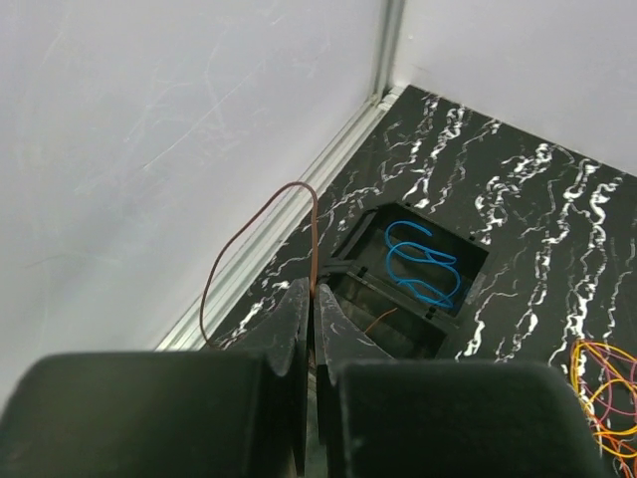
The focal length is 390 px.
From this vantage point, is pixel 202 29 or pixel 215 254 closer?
pixel 202 29

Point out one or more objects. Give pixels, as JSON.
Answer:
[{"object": "blue cable", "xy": [418, 264]}, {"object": "thin reddish-brown cable", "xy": [315, 229]}]

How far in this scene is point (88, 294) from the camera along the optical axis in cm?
37.1

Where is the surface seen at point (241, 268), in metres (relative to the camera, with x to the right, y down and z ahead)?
(-0.112, 0.037, 0.553)

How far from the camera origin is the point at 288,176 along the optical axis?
2.022 feet

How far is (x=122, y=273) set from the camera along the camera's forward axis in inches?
15.69

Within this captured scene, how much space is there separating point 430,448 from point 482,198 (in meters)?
0.624

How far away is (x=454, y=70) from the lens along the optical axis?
66.5 cm

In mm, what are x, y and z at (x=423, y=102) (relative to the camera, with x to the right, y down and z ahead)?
(191, -259, 713)

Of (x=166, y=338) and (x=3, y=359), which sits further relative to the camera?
(x=166, y=338)

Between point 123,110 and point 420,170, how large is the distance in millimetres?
456

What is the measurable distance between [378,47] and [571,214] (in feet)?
1.373

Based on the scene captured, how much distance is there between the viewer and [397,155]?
2.122ft

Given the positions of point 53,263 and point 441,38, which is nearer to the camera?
point 53,263

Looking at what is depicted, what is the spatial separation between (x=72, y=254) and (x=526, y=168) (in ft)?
2.118

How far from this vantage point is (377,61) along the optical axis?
0.697 m

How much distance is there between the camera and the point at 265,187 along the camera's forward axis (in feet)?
1.863

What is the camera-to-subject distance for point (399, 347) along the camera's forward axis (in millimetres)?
483
